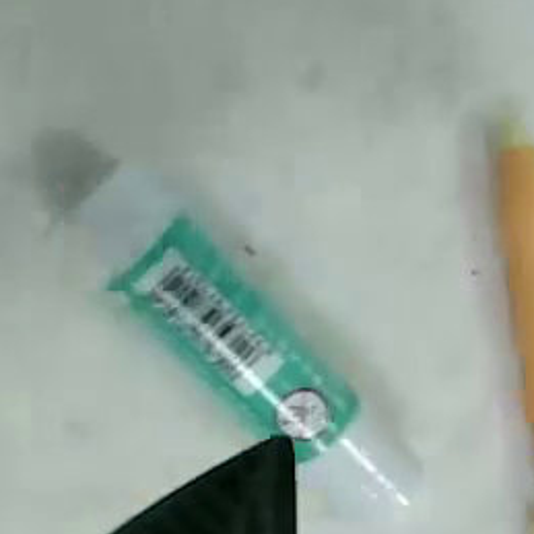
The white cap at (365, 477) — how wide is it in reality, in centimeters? 2.0 centimeters.
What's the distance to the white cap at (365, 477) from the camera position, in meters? 0.193 meters.
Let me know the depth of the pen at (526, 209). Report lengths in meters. 0.197 meters.
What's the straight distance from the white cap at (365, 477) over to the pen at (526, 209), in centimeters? 6.6 centimeters.
